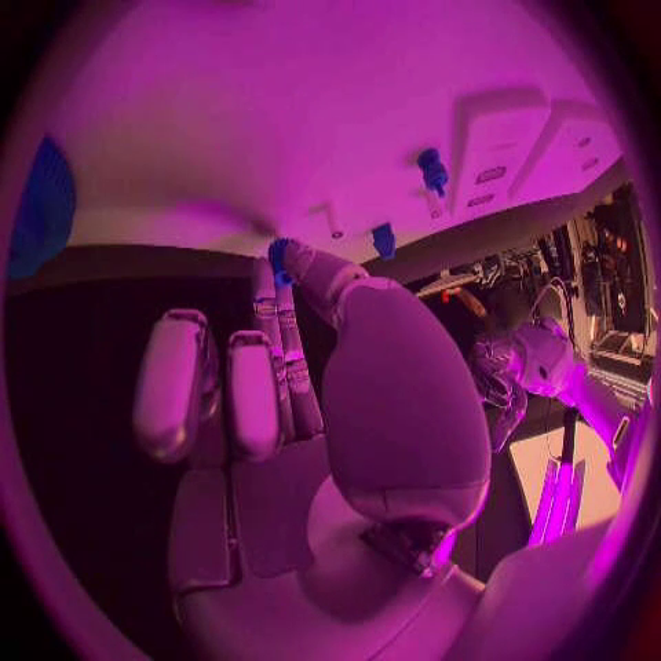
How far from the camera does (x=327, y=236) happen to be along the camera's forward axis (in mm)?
152

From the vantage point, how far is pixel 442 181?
7.7 centimetres

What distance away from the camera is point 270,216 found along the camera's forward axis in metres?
0.105

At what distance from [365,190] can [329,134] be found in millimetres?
49

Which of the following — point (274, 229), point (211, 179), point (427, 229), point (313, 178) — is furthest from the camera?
point (427, 229)

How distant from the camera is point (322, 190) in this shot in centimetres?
9.6

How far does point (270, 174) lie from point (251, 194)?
16 mm

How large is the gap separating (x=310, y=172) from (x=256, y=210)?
3.6cm

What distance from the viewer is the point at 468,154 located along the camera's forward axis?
0.065 metres

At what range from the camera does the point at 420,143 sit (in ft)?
0.227

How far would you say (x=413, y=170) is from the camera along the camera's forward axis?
0.292ft

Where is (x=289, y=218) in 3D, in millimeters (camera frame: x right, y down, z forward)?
(-24, -59, 113)

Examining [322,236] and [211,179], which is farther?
[322,236]

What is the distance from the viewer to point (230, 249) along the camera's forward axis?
12.6cm

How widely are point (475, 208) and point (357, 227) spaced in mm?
120

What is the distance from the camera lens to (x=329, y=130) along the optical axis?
5.9 cm

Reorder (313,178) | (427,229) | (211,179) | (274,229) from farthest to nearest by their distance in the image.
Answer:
(427,229) → (274,229) → (313,178) → (211,179)

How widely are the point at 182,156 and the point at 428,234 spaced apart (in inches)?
9.35

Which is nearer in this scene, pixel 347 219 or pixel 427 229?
pixel 347 219

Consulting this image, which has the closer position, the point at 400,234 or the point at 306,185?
the point at 306,185

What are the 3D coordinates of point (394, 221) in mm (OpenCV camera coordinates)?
(62, -79, 150)

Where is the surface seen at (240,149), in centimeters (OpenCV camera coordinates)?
(-3.4, -5.7, 5.6)
